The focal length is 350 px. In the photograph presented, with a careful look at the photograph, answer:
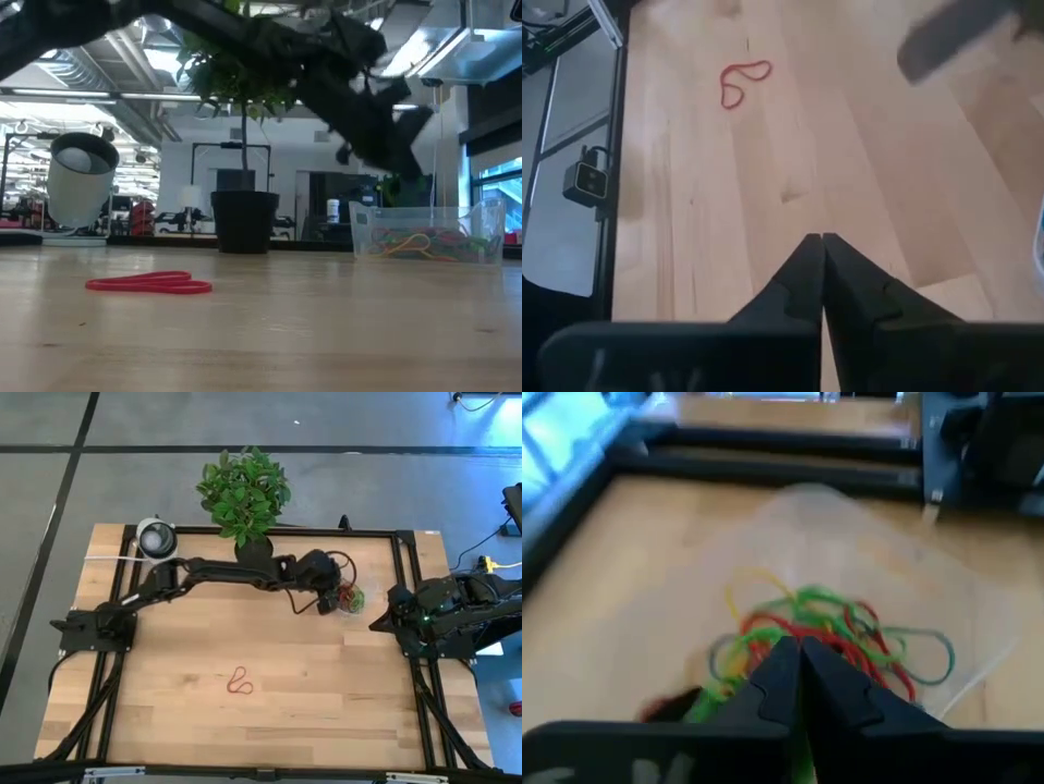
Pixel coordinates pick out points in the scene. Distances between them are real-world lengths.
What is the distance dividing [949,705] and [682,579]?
8.00 inches

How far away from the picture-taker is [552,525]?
11.57 inches

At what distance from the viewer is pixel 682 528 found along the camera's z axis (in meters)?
0.31

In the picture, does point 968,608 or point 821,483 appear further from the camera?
point 821,483

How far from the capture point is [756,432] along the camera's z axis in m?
0.37

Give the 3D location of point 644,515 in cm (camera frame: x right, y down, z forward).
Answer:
(-13.1, -6.8, 32.2)

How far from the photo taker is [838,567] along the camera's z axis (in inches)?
10.92

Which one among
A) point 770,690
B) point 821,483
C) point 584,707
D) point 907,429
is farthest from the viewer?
point 907,429

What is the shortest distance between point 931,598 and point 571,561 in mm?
292

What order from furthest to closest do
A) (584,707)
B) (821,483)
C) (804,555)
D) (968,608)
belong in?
(821,483) > (804,555) > (968,608) > (584,707)

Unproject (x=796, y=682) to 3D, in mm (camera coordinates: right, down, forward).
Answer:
(3, 20, 75)

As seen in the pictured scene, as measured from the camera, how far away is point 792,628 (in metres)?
0.21

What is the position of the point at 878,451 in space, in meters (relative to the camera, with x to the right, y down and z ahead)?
(0.090, -0.130, 0.344)

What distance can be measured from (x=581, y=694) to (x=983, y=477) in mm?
342

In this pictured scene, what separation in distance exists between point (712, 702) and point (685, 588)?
0.372 ft

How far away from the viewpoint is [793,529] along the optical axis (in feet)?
0.99

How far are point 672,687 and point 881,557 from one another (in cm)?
18.2

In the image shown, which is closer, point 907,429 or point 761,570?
point 761,570

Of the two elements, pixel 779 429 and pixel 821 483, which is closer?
pixel 821 483

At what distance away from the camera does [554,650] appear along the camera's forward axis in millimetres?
240

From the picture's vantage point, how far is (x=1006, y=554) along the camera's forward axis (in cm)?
28.2

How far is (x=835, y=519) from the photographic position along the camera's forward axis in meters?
0.31

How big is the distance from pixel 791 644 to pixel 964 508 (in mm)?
248
